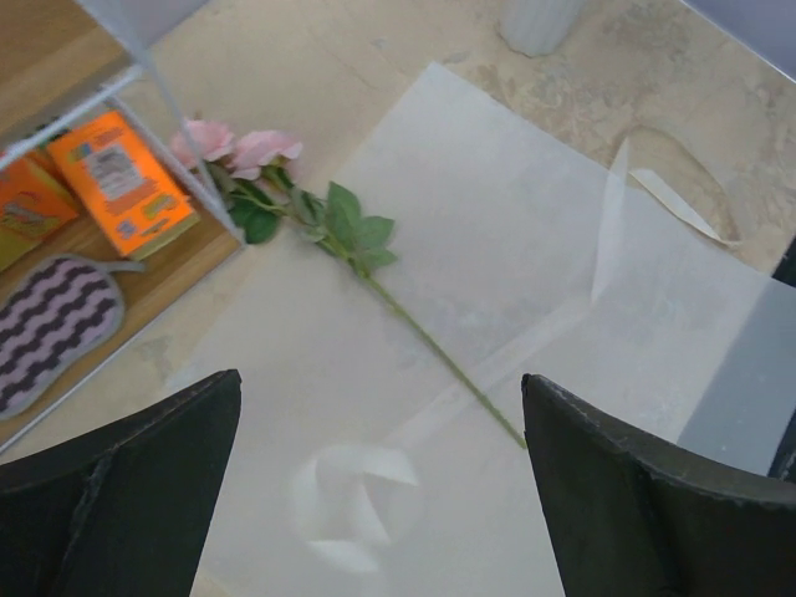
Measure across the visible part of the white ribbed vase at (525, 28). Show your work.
Actual span ≈ 7.9 cm
Edge pixels: (500, 28), (569, 28)
Span in pixels = 569 - 500 = 69 px
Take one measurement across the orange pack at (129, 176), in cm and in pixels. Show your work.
Actual span ≈ 7.2 cm
Edge pixels: (87, 207), (156, 158)
Span in pixels = √((156 - 87)² + (207 - 158)²) = 85 px
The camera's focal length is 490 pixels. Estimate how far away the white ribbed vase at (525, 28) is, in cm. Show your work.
Distance from the camera = focal length × actual span / span in pixels = 490 × 7.9 / 69 = 56.1 cm
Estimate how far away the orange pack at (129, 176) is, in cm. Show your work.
Distance from the camera = focal length × actual span / span in pixels = 490 × 7.2 / 85 = 41.5 cm
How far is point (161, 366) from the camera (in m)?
0.45
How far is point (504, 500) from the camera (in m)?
0.45
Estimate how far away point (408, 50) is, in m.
0.57
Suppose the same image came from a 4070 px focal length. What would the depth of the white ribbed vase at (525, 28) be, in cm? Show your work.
Distance from the camera = focal length × actual span / span in pixels = 4070 × 7.9 / 69 = 466.0 cm
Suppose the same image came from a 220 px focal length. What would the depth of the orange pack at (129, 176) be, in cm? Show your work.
Distance from the camera = focal length × actual span / span in pixels = 220 × 7.2 / 85 = 18.6 cm
